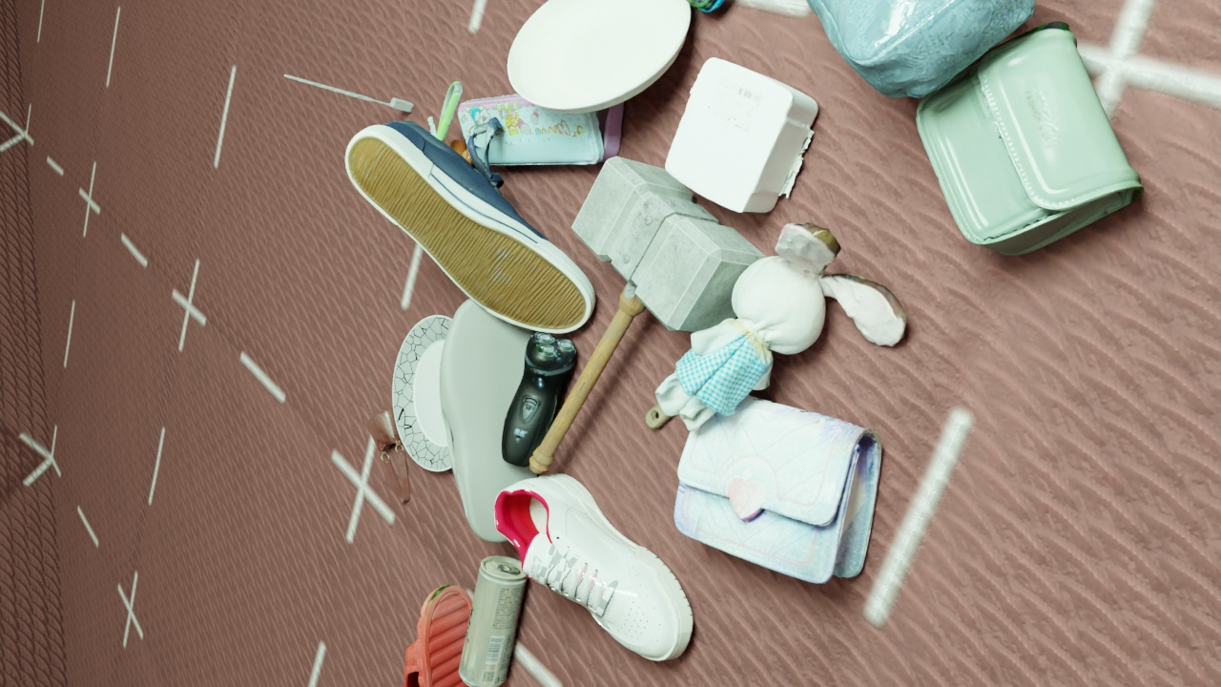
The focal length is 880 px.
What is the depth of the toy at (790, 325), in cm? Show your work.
Edge pixels: (645, 419), (904, 309)
Real span across the view ~ 22.6 cm
Span in pixels = sqrt((904 - 645)**2 + (419 - 309)**2) = 281 px
Depth = focal length * real span / span in pixels = 880 * 22.6 / 281 = 70.8 cm
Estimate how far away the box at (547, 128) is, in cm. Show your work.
Edge pixels: (458, 121), (622, 121)
Real span across the view ~ 17.5 cm
Span in pixels = 622 - 458 = 164 px
Depth = focal length * real span / span in pixels = 880 * 17.5 / 164 = 93.9 cm
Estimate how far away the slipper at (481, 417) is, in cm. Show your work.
Edge pixels: (482, 308), (487, 541)
Real span across the view ~ 25.4 cm
Span in pixels = sqrt((487 - 482)**2 + (541 - 308)**2) = 233 px
Depth = focal length * real span / span in pixels = 880 * 25.4 / 233 = 95.9 cm
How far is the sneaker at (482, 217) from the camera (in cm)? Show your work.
Edge pixels: (363, 128), (575, 330)
Real span across the view ~ 30.5 cm
Span in pixels = sqrt((575 - 363)**2 + (330 - 128)**2) = 293 px
Depth = focal length * real span / span in pixels = 880 * 30.5 / 293 = 91.6 cm
